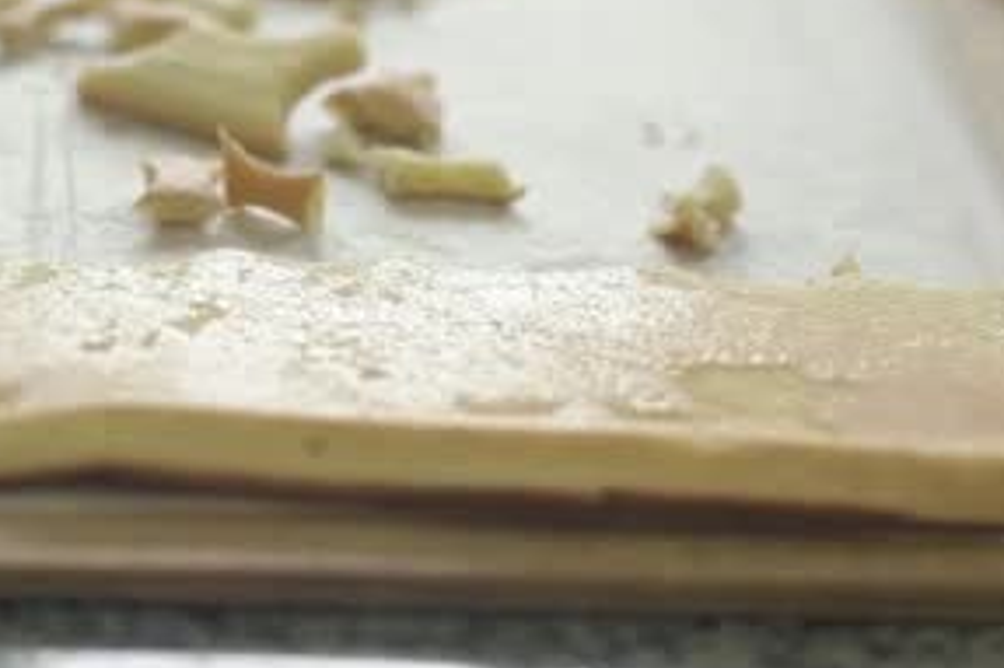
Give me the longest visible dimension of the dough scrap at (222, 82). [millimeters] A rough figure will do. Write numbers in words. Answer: fifty millimetres
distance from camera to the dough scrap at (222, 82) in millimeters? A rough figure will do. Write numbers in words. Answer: six hundred seventy-one millimetres
